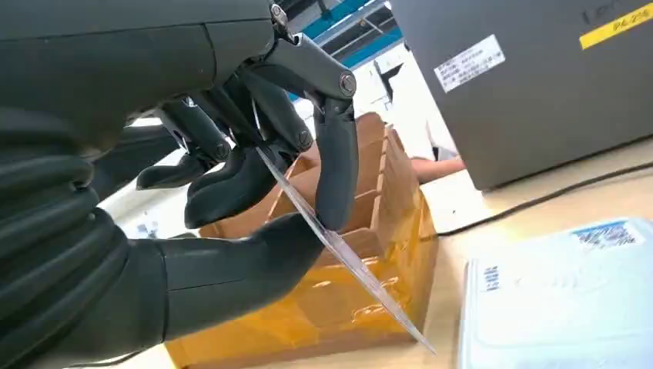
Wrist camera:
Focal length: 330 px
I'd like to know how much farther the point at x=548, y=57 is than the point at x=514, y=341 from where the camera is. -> ~21.0 cm
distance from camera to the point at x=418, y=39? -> ~34.9 cm
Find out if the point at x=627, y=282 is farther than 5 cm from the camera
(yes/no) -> yes
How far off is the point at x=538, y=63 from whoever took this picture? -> ~32.8 cm
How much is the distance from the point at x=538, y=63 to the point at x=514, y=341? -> ~31.4 cm
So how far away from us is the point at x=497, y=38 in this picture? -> ~32.9 cm
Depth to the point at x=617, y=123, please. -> ~32.9 cm
